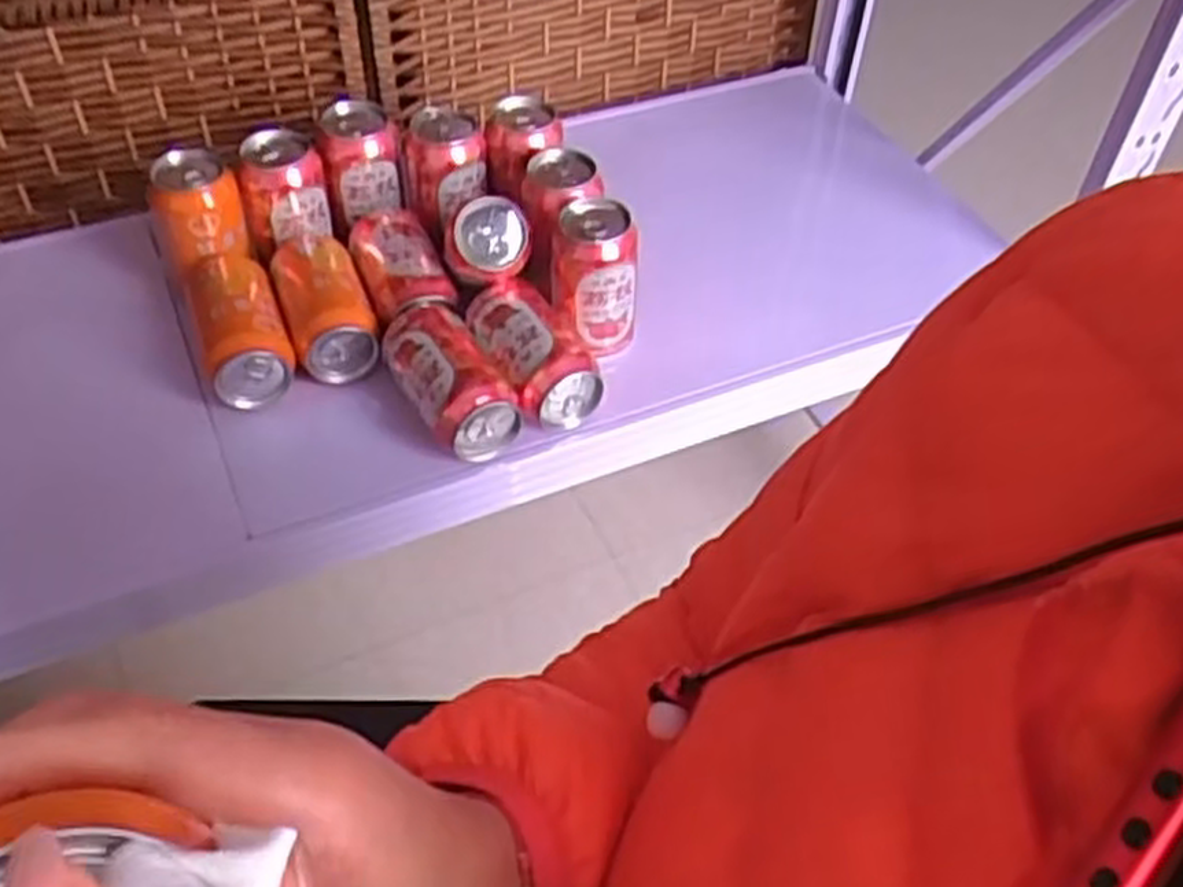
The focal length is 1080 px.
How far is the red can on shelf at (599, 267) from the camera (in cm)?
81.3
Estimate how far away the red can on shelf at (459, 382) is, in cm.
77.5
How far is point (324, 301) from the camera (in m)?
0.798
